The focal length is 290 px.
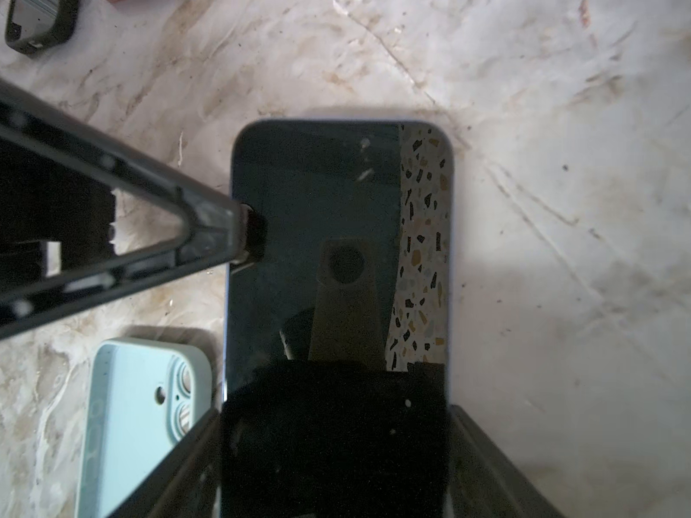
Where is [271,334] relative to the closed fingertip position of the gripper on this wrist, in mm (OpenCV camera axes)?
(-20, -27, 0)

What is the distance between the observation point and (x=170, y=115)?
0.520ft

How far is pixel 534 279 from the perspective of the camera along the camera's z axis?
0.095 m

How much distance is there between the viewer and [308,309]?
95 mm

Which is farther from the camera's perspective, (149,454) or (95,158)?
(149,454)

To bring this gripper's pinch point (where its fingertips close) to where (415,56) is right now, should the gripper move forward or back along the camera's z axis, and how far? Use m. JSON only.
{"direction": "forward", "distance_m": 0.021}

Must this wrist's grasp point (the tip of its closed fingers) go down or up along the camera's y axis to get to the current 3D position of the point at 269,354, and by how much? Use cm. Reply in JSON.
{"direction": "up", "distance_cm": 2.1}

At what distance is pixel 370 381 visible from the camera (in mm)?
90

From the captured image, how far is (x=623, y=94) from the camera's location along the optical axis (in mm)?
93

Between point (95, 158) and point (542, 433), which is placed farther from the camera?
point (542, 433)

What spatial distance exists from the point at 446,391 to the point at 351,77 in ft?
0.389

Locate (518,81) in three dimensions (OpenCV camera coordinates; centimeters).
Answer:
(6.0, -5.8, 10.3)

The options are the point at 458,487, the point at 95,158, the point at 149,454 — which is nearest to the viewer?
the point at 95,158

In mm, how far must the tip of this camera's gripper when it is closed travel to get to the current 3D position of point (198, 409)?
66

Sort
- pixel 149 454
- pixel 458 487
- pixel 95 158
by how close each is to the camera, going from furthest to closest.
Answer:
pixel 149 454 > pixel 458 487 > pixel 95 158

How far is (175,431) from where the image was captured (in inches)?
5.32

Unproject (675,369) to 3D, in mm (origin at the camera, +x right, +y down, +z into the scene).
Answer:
(90, 28, 83)

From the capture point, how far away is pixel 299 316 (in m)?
0.095

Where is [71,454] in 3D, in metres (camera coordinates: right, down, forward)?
(-0.154, 0.103, 0.158)

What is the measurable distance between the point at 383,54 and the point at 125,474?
0.729ft

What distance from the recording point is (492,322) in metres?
0.098

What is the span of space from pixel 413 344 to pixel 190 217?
0.237ft

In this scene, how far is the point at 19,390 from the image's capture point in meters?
0.180

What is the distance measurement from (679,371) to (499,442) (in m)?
0.051

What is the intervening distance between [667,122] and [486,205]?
0.052 metres

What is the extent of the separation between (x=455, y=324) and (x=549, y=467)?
0.045 meters
